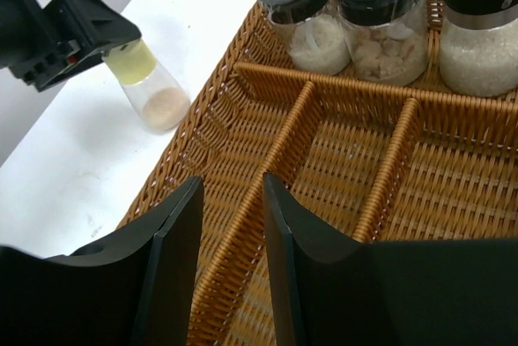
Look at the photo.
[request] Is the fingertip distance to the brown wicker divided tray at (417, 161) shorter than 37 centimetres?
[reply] yes
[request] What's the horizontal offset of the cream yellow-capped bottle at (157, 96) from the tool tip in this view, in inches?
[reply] left by 3.7 inches
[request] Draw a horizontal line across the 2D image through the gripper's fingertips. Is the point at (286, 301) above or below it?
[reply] below
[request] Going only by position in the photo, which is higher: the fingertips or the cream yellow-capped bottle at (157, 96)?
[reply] the cream yellow-capped bottle at (157, 96)
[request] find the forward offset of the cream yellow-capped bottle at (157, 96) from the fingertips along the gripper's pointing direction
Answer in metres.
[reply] 0.213 metres
